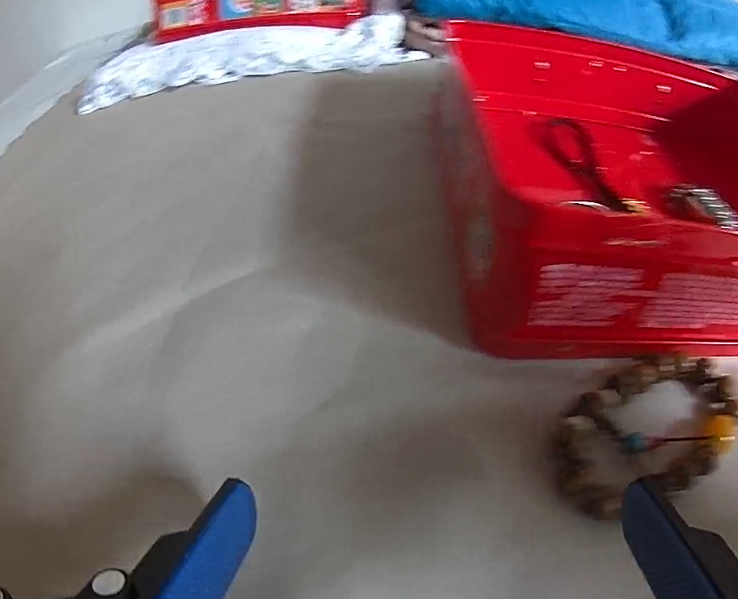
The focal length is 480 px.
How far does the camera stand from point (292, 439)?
0.500 ft

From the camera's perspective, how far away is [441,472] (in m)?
0.14

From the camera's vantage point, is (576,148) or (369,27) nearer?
(576,148)

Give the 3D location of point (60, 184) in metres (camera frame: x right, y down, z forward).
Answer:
(-0.222, -0.087, 0.287)

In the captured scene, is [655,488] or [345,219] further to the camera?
[345,219]

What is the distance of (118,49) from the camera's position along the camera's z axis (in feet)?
1.90

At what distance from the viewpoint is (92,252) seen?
228mm

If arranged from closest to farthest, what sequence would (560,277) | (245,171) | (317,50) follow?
(560,277) → (245,171) → (317,50)

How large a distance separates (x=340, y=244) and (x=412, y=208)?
0.04m

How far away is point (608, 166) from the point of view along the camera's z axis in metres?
0.28

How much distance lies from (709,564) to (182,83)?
18.46 inches

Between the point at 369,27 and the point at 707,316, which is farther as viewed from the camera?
the point at 369,27

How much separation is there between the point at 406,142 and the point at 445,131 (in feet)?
0.13

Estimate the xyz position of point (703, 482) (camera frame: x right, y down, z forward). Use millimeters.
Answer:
(117, 63, 131)

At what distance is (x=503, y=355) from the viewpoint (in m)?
0.17

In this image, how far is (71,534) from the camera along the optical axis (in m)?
0.13

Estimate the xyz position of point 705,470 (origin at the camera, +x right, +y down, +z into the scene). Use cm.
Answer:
(11.6, 5.7, 12.9)

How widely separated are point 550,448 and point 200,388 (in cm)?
12.5

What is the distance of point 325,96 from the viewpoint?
13.61 inches

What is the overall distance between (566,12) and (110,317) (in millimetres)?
433

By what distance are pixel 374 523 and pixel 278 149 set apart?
0.23 meters

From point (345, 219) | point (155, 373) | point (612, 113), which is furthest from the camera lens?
point (612, 113)

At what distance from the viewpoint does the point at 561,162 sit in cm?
28.0
